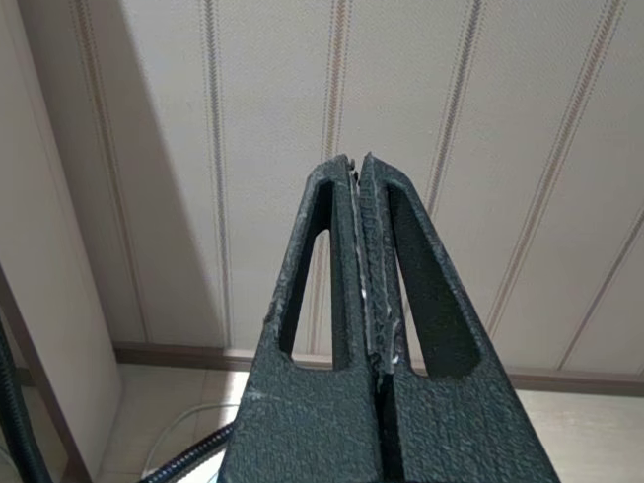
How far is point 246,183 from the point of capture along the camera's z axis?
0.69 meters

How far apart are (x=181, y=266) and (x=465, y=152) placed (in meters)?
0.38

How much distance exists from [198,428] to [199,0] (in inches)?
23.59

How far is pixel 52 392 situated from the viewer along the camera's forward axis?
0.67m

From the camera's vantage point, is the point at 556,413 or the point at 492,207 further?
the point at 556,413

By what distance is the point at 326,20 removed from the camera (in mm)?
548

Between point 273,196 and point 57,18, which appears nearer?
point 57,18

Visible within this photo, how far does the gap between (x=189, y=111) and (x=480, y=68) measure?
0.931ft

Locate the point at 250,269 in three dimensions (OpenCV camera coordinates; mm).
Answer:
(-90, 34, 789)

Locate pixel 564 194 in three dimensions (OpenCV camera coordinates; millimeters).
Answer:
(249, -49, 660)

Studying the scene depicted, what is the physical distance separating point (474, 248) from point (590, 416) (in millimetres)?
368

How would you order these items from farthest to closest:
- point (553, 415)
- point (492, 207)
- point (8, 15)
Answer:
point (553, 415) > point (492, 207) > point (8, 15)

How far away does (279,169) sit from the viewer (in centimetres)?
67.0

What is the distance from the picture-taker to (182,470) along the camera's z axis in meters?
0.85

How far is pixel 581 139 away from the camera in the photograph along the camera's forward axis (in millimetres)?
612

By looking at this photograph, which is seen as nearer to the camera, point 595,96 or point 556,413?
point 595,96

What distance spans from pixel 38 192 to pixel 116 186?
0.12m

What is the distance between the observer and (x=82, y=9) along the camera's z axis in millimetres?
557

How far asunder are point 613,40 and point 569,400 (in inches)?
22.20

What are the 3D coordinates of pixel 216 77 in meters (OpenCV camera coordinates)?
(-0.102, -0.158, 0.598)

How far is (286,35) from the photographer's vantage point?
56.2 cm

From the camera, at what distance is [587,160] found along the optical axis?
62.8cm

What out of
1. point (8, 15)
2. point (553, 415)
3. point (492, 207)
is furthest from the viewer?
point (553, 415)
